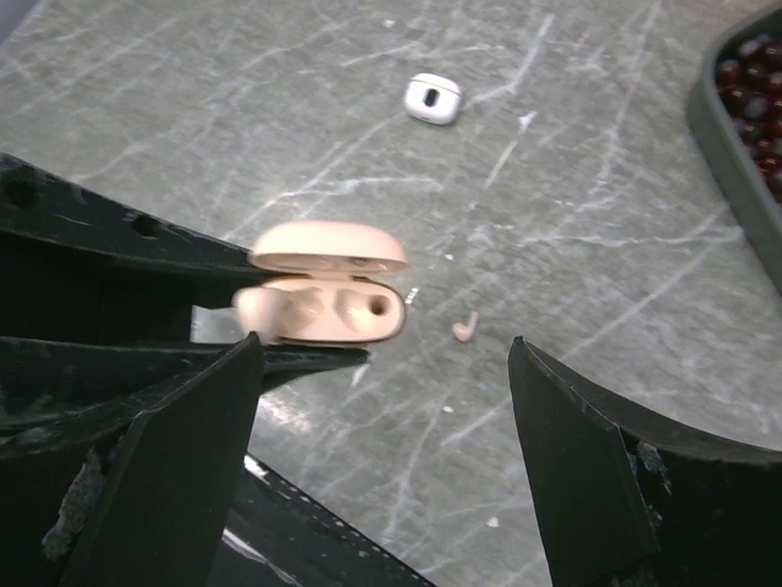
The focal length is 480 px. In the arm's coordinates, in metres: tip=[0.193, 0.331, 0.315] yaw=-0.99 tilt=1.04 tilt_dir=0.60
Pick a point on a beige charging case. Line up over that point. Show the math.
Beige charging case: pixel (330, 302)
Going straight down, the gripper lands at: (408, 364)
Gap right in the picture: about -0.019 m
Gap up in the picture: about 0.017 m
Picture right, in the arm's axes = (cos(yaw), sin(yaw)) = (cos(-0.99), sin(-0.99)) = (0.549, -0.836)
Picture up, in the arm's axes = (-sin(yaw), cos(yaw)) = (0.836, 0.549)
Move = gap right * picture right + gap up * picture up = -0.019 * (0.549, -0.836) + 0.017 * (0.836, 0.549) = (0.004, 0.025) m
New position = tip + move = (0.193, 0.331) + (0.004, 0.025) = (0.197, 0.356) m
Distance to move = sqrt(0.004^2 + 0.025^2) = 0.025 m
Lined up to begin with (within 0.02 m)? 0.025 >= 0.02, so no
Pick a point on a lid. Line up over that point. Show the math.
Lid: pixel (299, 245)
Going straight down, the gripper lands at: (408, 364)
Gap right in the picture: about -0.025 m
Gap up in the picture: about 0.032 m
Picture right, in the arm's axes = (cos(yaw), sin(yaw)) = (cos(-0.99), sin(-0.99)) = (0.549, -0.836)
Picture up, in the arm's axes = (-sin(yaw), cos(yaw)) = (0.836, 0.549)
Move = gap right * picture right + gap up * picture up = -0.025 * (0.549, -0.836) + 0.032 * (0.836, 0.549) = (0.013, 0.038) m
New position = tip + move = (0.193, 0.331) + (0.013, 0.038) = (0.206, 0.369) m
Distance to move = sqrt(0.013^2 + 0.038^2) = 0.040 m
Lined up to begin with (within 0.02 m)? 0.040 >= 0.02, so no
